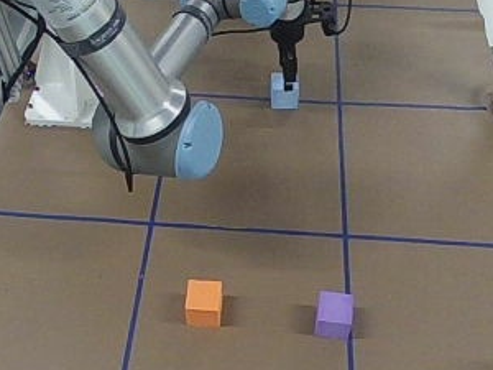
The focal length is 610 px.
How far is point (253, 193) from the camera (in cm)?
129.8
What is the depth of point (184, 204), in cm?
127.7
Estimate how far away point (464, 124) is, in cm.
141.4
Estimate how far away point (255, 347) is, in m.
1.09
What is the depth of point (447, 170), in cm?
134.1
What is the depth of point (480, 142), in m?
1.39
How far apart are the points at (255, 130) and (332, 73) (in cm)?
28.5
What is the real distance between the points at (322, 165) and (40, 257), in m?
0.63
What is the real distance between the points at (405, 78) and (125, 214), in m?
0.78
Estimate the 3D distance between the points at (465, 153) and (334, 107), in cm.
31.9
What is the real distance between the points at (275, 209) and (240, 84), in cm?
40.2
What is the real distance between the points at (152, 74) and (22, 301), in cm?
55.3
